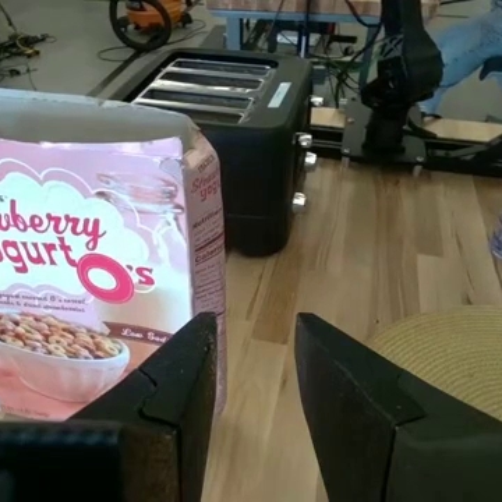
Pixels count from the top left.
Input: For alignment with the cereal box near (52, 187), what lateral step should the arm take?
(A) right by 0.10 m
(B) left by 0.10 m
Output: (B)
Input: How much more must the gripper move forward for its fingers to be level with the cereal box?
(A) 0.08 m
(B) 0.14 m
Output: (B)
